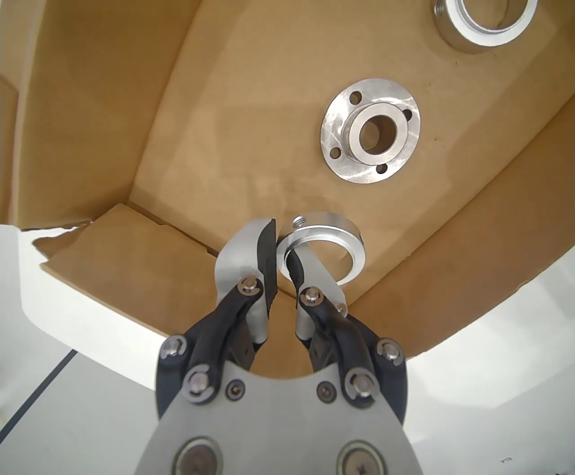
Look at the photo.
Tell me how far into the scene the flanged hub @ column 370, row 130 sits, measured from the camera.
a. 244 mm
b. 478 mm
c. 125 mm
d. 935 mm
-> c.
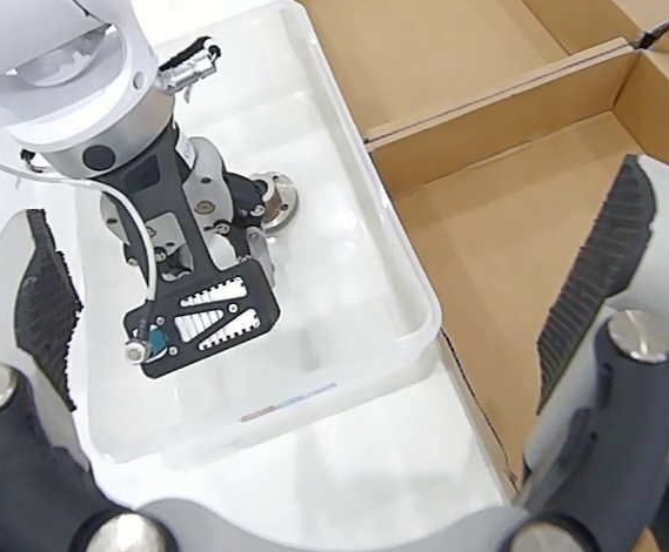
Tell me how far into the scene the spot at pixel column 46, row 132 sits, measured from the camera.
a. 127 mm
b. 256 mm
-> b.
